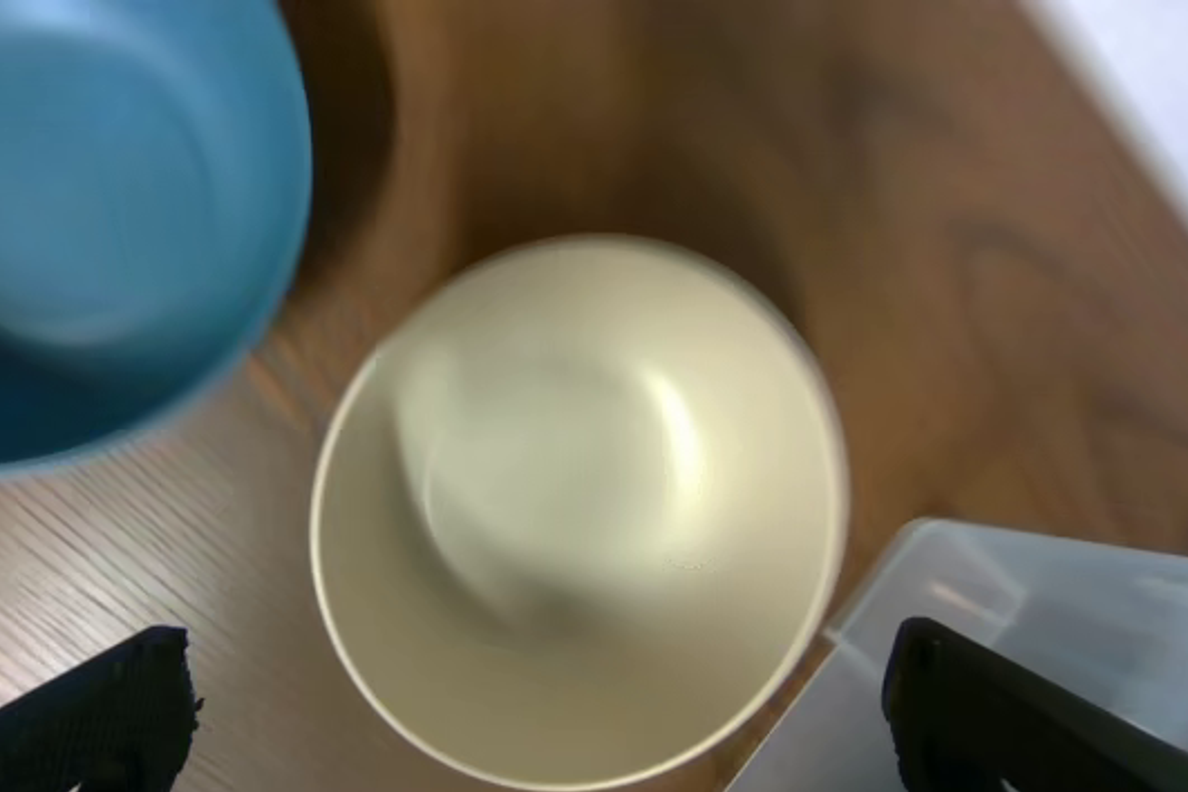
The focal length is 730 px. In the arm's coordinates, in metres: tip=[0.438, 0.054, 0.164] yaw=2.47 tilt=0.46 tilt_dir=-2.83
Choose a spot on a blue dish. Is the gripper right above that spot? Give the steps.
Blue dish: at (59, 142)
Going straight down, the gripper lands at: (399, 464)
Error right in the picture ≈ -0.104 m
Error up in the picture ≈ 0.104 m
Picture right, in the arm's axes = (cos(yaw), sin(yaw)) = (cos(2.47), sin(2.47)) = (-0.783, 0.622)
Picture up, in the arm's axes = (-sin(yaw), cos(yaw)) = (-0.622, -0.783)
Move = error right × picture right + error up × picture up = -0.104 × (-0.783, 0.622) + 0.104 × (-0.622, -0.783) = (0.017, -0.146) m
Goal = tip + move = (0.438, 0.054) + (0.017, -0.146) = (0.455, -0.092) m
Length of the move = √(0.017² + (-0.146)²) = 0.147 m
Lined up (within 0.02 m)? 0.147 ≥ 0.02, so no
